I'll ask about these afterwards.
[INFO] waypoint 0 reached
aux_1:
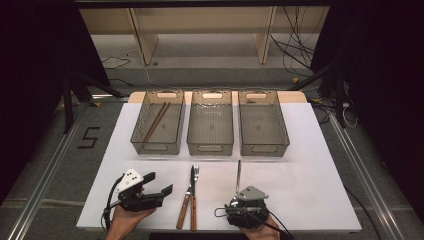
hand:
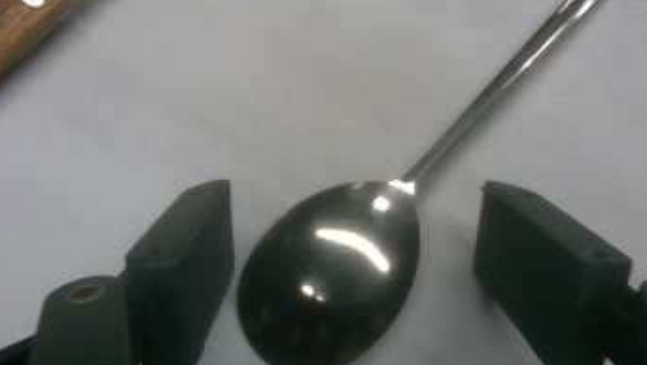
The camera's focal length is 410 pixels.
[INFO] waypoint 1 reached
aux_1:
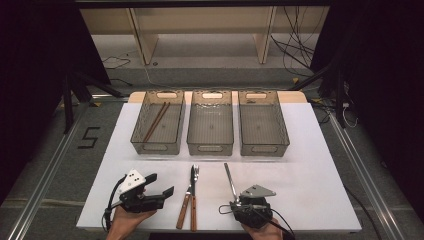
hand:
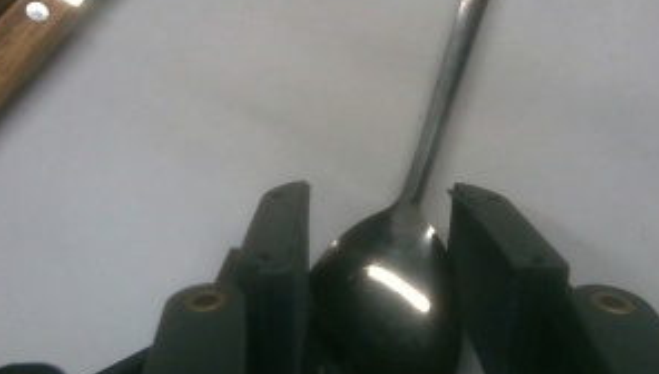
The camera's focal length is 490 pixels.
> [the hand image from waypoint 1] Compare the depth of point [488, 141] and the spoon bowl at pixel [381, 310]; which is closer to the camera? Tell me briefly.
The spoon bowl at pixel [381, 310] is closest.
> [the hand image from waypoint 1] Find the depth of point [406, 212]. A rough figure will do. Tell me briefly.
Looks like 10 cm.
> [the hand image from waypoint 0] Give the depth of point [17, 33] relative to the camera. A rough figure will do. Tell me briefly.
The depth is 12 cm.
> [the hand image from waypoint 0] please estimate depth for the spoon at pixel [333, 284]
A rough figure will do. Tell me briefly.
About 10 cm from the camera.
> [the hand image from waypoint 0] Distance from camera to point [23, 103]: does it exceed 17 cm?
no
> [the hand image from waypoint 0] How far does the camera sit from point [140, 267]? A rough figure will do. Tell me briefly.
Approximately 6 cm.
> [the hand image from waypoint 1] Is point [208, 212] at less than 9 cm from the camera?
no
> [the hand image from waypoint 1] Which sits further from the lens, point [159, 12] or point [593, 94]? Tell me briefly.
Point [159, 12] is farther.
